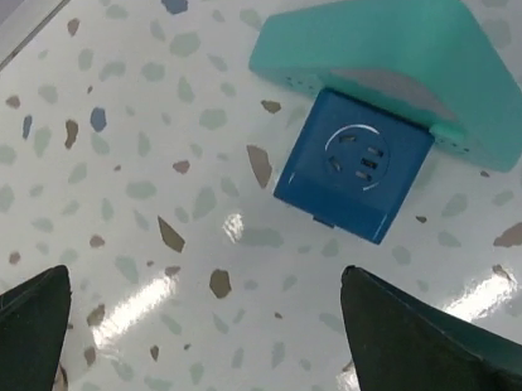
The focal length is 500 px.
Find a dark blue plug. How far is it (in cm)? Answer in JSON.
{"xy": [357, 157], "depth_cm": 23.9}
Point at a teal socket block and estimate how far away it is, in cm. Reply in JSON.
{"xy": [407, 52], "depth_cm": 17.1}
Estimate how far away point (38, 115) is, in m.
0.340
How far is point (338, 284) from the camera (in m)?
0.305
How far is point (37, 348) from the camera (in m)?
0.123
